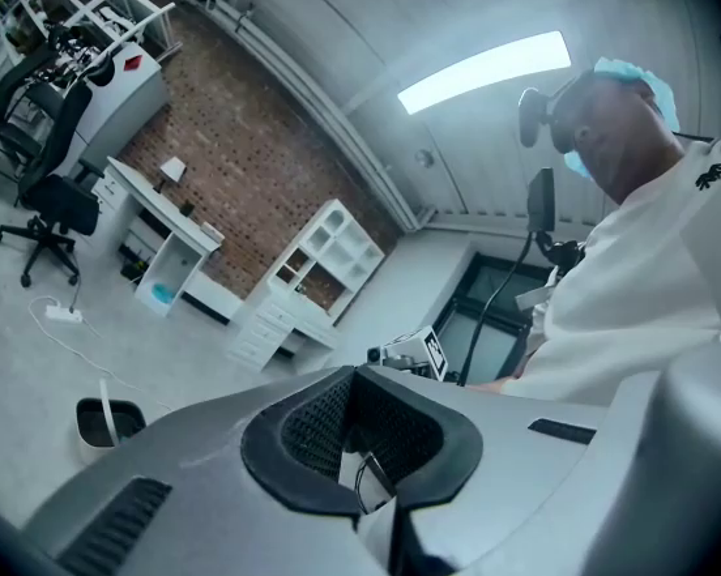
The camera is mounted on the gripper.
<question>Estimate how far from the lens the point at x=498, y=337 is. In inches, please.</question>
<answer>68.7 in</answer>
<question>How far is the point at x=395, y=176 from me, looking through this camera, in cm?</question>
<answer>246.6 cm</answer>
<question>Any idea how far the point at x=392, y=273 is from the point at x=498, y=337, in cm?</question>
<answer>148.7 cm</answer>
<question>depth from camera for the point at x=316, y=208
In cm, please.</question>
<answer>217.4 cm</answer>
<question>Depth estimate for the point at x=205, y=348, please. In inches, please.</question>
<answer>52.8 in</answer>
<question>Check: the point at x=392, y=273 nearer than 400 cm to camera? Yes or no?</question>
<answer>yes</answer>
